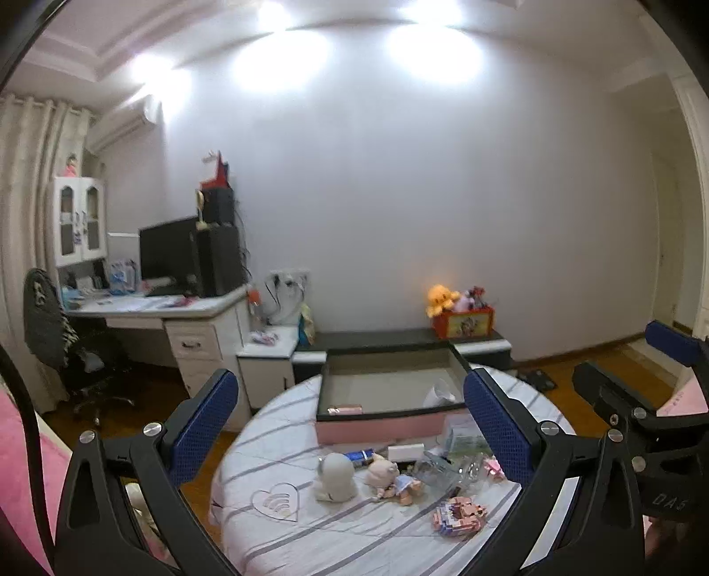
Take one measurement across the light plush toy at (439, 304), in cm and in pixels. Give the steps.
Actual size ≈ 16.5 cm
Opposite edges: (435, 316), (447, 287)
Apparent size = √((447 - 435)² + (316 - 287)²) = 31 px
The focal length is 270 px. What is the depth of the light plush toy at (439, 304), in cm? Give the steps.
Depth = focal length · actual size / apparent size = 270 · 16.5 / 31 = 143.7 cm
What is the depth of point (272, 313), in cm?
159.1
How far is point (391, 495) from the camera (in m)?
0.257
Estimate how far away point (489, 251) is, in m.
1.470
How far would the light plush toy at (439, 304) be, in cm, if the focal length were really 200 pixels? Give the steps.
Depth = focal length · actual size / apparent size = 200 · 16.5 / 31 = 106.5 cm
